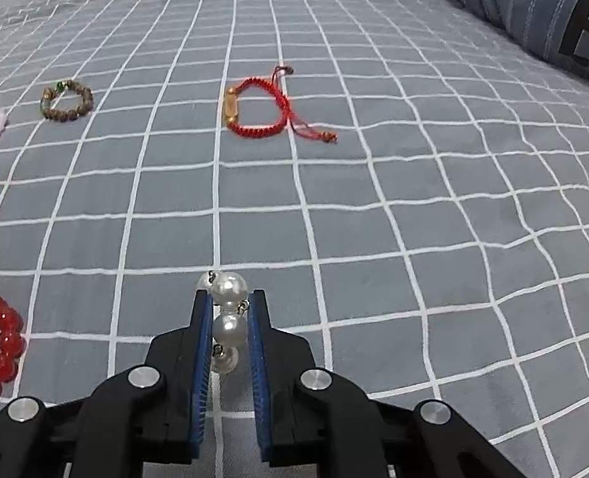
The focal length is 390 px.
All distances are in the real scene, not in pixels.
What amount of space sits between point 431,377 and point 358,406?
0.113 meters

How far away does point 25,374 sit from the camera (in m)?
0.143

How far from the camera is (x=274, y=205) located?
0.219 meters

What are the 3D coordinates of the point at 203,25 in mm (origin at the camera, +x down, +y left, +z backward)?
(-250, 100, -396)

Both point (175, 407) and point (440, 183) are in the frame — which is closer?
point (175, 407)

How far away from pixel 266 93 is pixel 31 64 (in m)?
0.287

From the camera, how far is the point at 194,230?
0.669 feet

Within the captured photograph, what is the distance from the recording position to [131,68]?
0.315 metres

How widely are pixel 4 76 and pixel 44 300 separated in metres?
0.325

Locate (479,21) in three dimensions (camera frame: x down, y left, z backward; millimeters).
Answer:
(-338, -315, -506)

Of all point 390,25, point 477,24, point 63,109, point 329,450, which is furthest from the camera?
point 477,24

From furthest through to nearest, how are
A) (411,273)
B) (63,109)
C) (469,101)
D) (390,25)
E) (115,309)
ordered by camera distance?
(390,25), (469,101), (63,109), (411,273), (115,309)

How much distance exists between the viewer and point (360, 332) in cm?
17.6

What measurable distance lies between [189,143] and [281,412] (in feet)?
0.691

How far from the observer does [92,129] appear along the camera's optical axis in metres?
0.251

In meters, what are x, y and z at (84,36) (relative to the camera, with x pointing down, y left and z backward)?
(-0.250, 0.252, -0.378)

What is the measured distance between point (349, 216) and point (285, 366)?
0.480ft

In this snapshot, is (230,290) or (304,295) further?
(304,295)

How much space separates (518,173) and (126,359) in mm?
276

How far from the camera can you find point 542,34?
39.1 centimetres

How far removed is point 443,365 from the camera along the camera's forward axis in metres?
0.168

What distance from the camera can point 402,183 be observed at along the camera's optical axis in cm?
23.8

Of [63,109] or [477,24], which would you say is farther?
[477,24]
